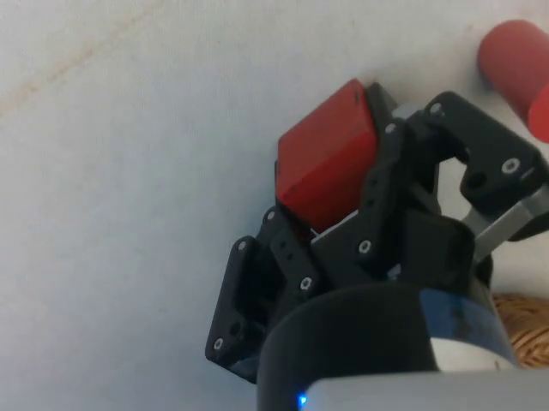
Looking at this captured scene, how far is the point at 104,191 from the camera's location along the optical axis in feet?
0.926

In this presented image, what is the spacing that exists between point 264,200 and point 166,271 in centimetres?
8.1

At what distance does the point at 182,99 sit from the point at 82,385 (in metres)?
0.251

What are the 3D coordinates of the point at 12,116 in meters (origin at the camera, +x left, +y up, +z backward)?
(0.128, 0.048, -0.256)

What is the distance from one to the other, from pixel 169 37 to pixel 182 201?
90 millimetres

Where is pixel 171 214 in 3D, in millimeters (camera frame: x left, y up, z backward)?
(58, 0, -291)

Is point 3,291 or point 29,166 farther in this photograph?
point 3,291

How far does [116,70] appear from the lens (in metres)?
0.241

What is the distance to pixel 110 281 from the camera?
0.324m

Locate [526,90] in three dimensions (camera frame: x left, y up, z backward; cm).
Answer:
(-9.1, 4.5, -19.1)

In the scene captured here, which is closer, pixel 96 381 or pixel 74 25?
pixel 74 25

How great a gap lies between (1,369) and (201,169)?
235mm

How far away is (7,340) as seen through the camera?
36.0 centimetres

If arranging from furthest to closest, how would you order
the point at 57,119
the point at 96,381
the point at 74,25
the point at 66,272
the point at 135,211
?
the point at 96,381, the point at 66,272, the point at 135,211, the point at 57,119, the point at 74,25

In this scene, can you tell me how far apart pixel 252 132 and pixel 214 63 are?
38 millimetres

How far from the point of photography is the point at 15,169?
0.275 metres

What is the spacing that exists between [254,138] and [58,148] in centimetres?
10.0

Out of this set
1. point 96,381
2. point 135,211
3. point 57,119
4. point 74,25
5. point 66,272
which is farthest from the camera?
point 96,381

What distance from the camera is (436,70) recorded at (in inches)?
9.35

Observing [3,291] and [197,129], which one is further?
[3,291]

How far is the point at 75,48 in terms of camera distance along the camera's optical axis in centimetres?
23.5

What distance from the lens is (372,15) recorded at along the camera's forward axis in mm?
223

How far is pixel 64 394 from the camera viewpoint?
0.397 meters
